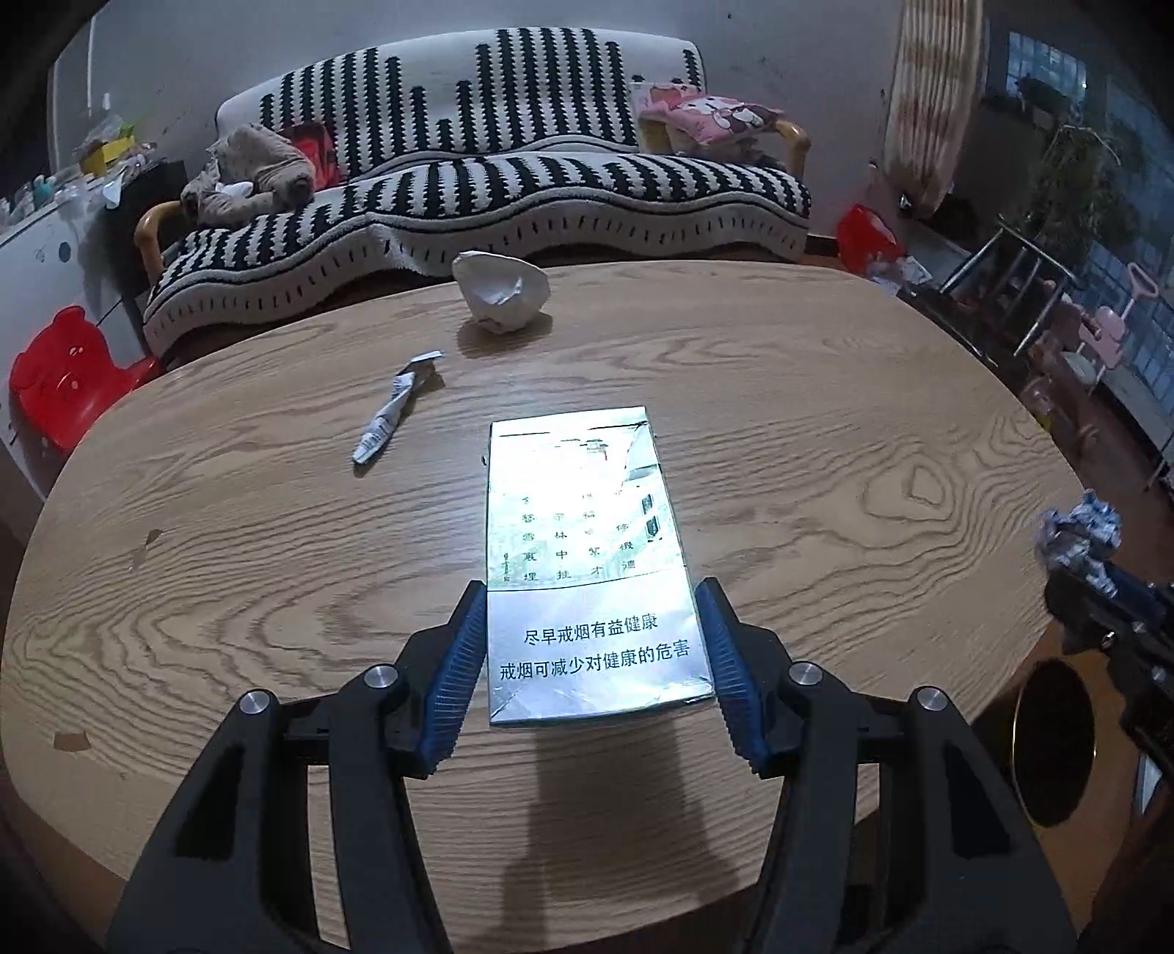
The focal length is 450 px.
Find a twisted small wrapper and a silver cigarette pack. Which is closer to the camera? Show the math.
Twisted small wrapper: at (392, 418), depth ≈ 28.6 cm
Silver cigarette pack: at (588, 542), depth ≈ 12.5 cm
Comparison: 12.5 < 28.6
Closer to the camera: silver cigarette pack
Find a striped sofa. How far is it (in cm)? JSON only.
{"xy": [477, 191], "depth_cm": 75.2}
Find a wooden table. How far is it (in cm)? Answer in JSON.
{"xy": [220, 550], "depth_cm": 21.5}
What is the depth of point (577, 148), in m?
1.081
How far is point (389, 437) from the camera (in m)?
0.284
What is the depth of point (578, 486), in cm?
13.7
